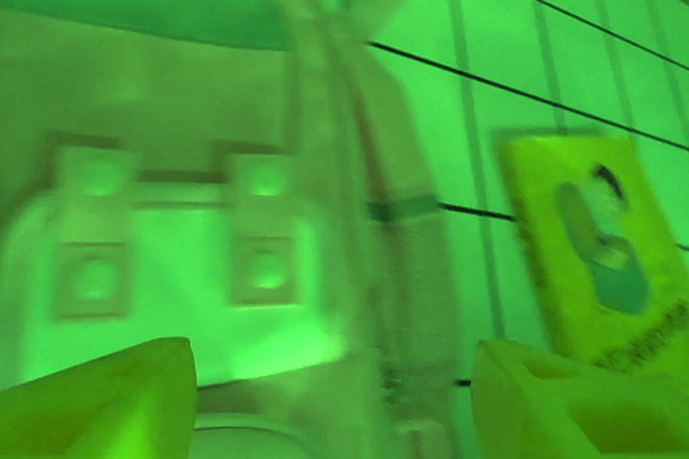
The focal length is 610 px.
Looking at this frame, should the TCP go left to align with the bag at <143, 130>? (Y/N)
Y

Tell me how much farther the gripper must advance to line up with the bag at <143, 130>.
12.4 centimetres

